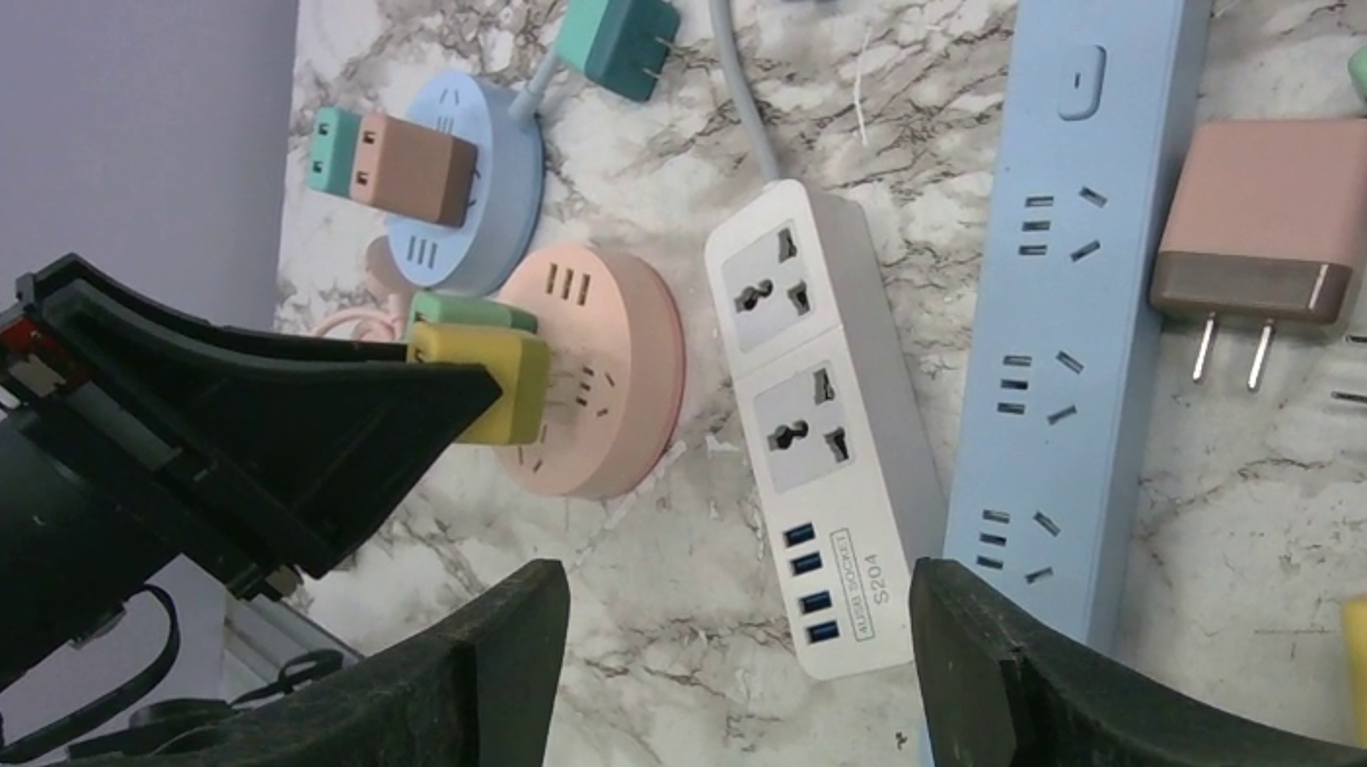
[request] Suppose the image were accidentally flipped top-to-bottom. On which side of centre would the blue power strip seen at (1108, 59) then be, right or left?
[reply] right
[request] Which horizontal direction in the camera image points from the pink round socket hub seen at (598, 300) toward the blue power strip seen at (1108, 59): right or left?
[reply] right
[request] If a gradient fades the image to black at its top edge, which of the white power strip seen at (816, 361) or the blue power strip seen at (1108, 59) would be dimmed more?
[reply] the blue power strip
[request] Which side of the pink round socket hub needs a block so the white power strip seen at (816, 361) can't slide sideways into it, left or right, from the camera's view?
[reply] right
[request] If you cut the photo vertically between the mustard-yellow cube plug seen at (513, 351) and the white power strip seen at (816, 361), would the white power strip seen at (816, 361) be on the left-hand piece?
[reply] no
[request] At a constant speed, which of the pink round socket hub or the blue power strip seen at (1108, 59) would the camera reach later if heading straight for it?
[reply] the pink round socket hub
